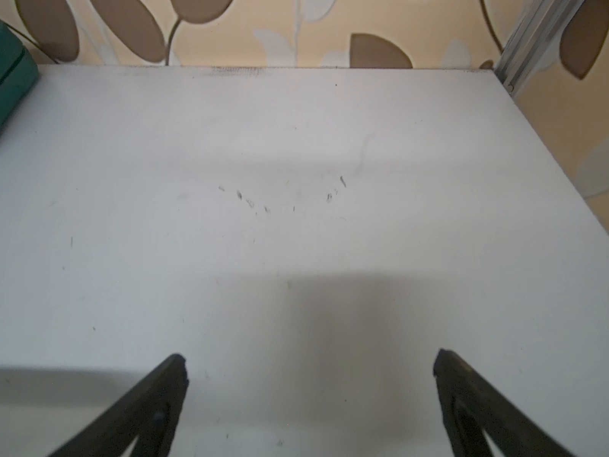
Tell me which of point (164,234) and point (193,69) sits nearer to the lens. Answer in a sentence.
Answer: The nearer one is point (164,234).
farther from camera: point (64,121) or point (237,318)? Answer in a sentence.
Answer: The farther one is point (64,121).
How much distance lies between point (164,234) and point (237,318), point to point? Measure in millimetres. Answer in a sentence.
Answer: The distance is about 97 millimetres.
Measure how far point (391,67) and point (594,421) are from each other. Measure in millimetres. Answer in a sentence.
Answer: They're about 447 millimetres apart.
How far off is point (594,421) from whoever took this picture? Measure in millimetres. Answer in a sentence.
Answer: Its depth is about 153 millimetres.
